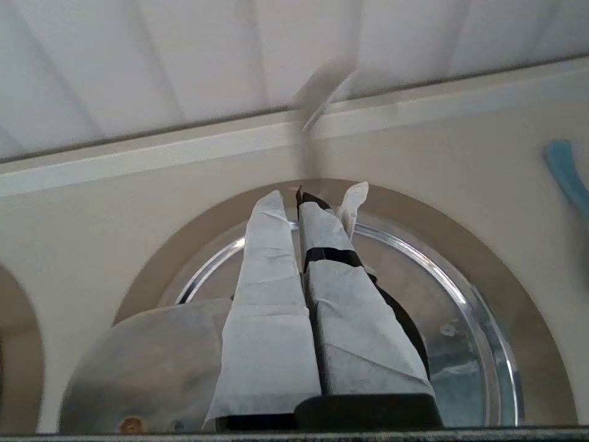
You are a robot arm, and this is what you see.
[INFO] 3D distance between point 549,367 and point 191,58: 33.5 centimeters
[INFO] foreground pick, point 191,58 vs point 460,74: Point 191,58
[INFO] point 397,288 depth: 30.0 centimeters
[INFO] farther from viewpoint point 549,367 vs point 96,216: Point 96,216
